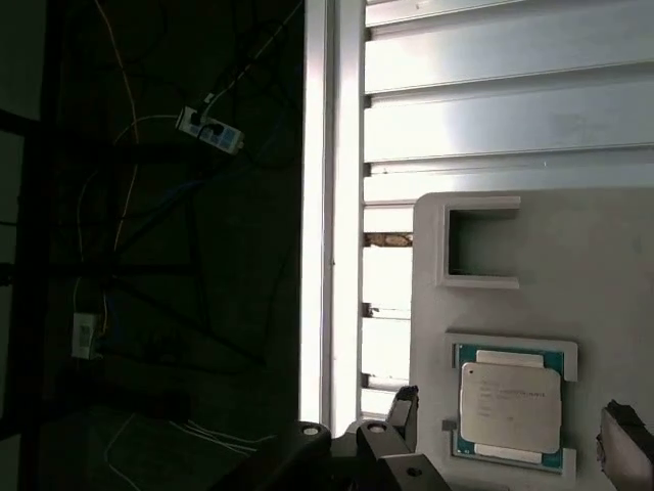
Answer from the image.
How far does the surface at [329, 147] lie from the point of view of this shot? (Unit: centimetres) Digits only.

21.9

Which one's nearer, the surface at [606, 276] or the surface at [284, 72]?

surface at [606, 276]

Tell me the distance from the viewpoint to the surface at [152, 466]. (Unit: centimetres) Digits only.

121.9

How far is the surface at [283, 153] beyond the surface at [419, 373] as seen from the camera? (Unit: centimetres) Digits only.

86.8

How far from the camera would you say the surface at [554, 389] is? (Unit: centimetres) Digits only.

17.8

